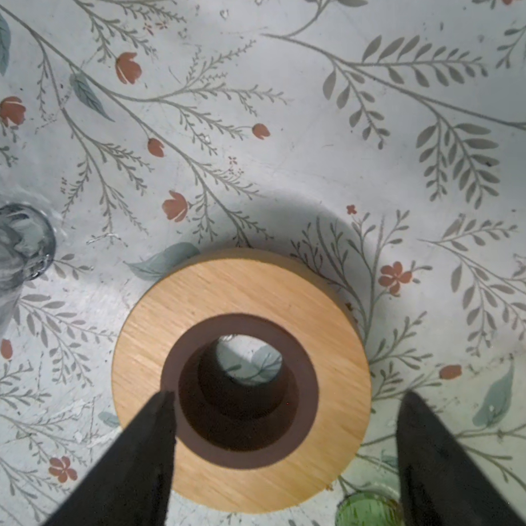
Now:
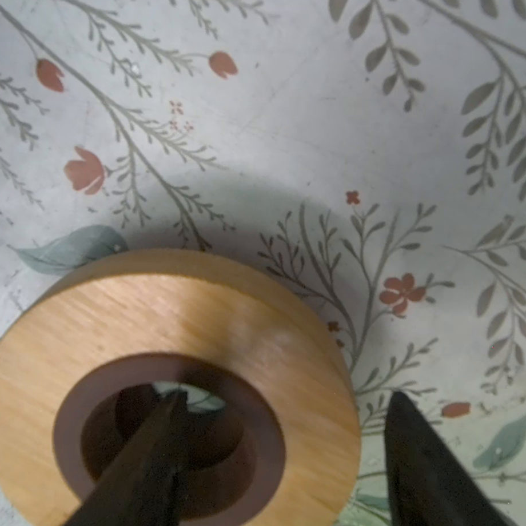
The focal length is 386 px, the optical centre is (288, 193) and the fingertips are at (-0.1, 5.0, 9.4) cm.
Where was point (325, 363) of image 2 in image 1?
[342, 318]
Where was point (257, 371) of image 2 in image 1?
[295, 324]
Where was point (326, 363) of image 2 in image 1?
[344, 318]
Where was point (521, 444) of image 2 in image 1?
[508, 401]
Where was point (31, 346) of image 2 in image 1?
[148, 314]
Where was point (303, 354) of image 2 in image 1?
[327, 311]
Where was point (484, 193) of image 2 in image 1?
[441, 199]
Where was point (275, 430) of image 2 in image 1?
[310, 370]
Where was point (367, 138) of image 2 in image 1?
[356, 169]
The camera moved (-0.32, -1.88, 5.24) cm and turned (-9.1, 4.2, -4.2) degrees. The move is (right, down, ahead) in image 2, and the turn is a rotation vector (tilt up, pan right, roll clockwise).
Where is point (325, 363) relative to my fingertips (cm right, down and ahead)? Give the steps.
Same point in image 1: (342, 318)
Lens distortion: small
Corrected for the turn = (342, 318) rotated by (9.1, -4.2, 4.2) degrees = (305, 255)
Parallax in y = 255 - 363 = -108 px
Pixels from centre = 255 - 193 = 62 px
Depth = (focal length · move down - pixels from centre · move ahead) / parallax = (386 · (-1.88) - 62 · 5.24) / (-108) = (-725.68 - 324.88) / (-108) = -1050.56 / (-108) = 9.7 cm
Right of the camera ≈ 0.9 cm
Down from the camera ≈ 4.0 cm
Offset = (right, down, depth) - fingertips = (0.9, 4.0, 9.7) - (-0.1, 5.0, 9.4) = (1.0, -1.0, 0.3) cm
Would the fingertips close on that exact spot? maybe
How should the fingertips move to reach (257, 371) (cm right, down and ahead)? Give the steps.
Same point in image 1: (295, 324)
Lens distortion: small
Corrected for the turn = (295, 324) rotated by (9.1, -4.2, 4.2) degrees = (260, 258)
Parallax in y = 258 - 371 = -113 px
Pixels from centre = 258 - 193 = 65 px
Depth = (focal length · move down - pixels from centre · move ahead) / parallax = (386 · (-1.88) - 65 · 5.24) / (-113) = (-725.68 - 340.6) / (-113) = -1066.28 / (-113) = 9.4 cm
Right of the camera ≈ -0.8 cm
Down from the camera ≈ 4.1 cm
Offset = (right, down, depth) - fingertips = (-0.8, 4.1, 9.4) - (-0.1, 5.0, 9.4) = (-0.7, -0.9, 0.0) cm
Would the fingertips close on that exact spot? yes
